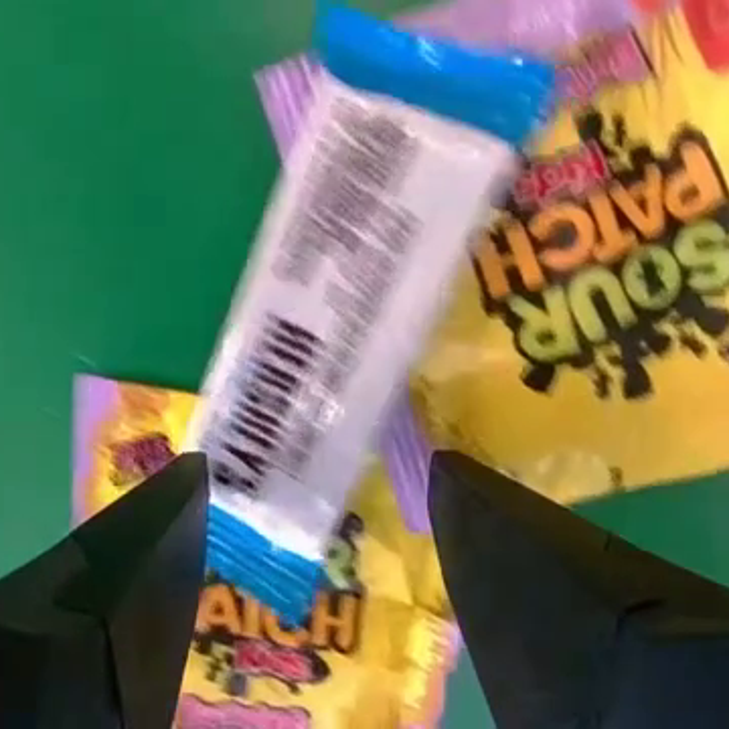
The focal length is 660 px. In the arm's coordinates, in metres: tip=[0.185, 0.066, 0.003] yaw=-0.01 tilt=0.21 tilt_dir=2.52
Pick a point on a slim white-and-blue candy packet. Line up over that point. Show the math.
Slim white-and-blue candy packet: at (428, 108)
Where the gripper would land: (328, 484)
Error right in the picture ≈ 0.013 m
Error up in the picture ≈ 0.058 m
Picture right, in the arm's axes = (cos(yaw), sin(yaw)) = (cos(-0.01), sin(-0.01)) = (1.000, -0.010)
Picture up, in the arm's axes = (-sin(yaw), cos(yaw)) = (0.010, 1.000)
Move = error right × picture right + error up × picture up = 0.013 × (1.000, -0.010) + 0.058 × (0.010, 1.000) = (0.014, 0.058) m
Goal = tip + move = (0.185, 0.066) + (0.014, 0.058) = (0.199, 0.124) m
Length of the move = √(0.014² + 0.058²) = 0.060 m
Lined up before moving (within 0.02 m)? 0.060 ≥ 0.02, so no
